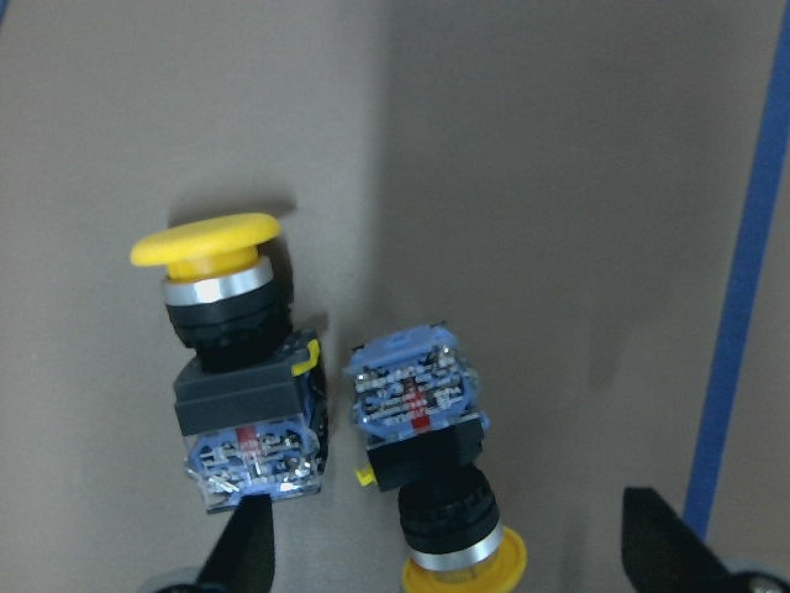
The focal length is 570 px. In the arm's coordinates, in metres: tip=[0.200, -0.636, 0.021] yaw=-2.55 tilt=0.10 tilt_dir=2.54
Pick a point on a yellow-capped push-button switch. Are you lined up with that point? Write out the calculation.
Yellow-capped push-button switch: pixel (212, 247)
Going straight down, the gripper lands at: (442, 503)
Offset right in the image: about -0.060 m
Offset up in the image: about 0.072 m
Image right, in the arm's axes = (cos(yaw), sin(yaw)) = (cos(-2.55), sin(-2.55)) = (-0.830, -0.558)
Image up, in the arm's axes = (-sin(yaw), cos(yaw)) = (0.558, -0.830)
Move = offset right * image right + offset up * image up = -0.060 * (-0.830, -0.558) + 0.072 * (0.558, -0.830) = (0.090, -0.026) m
New position = tip + move = (0.200, -0.636) + (0.090, -0.026) = (0.290, -0.662) m
Distance to move = sqrt(0.090^2 + (-0.026)^2) = 0.094 m
Lined up (within 0.02 m)? 0.094 >= 0.02, so no
